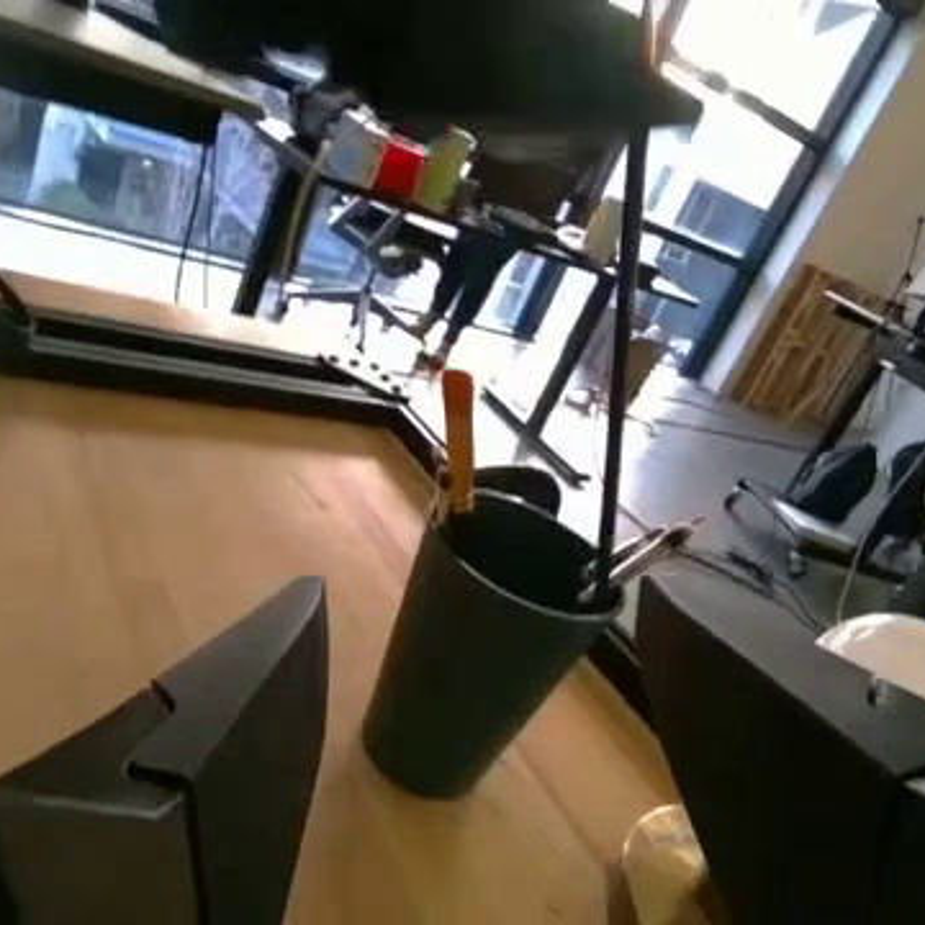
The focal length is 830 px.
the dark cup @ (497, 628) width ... 65 millimetres
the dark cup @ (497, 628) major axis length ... 121 millimetres
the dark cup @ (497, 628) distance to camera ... 288 millimetres
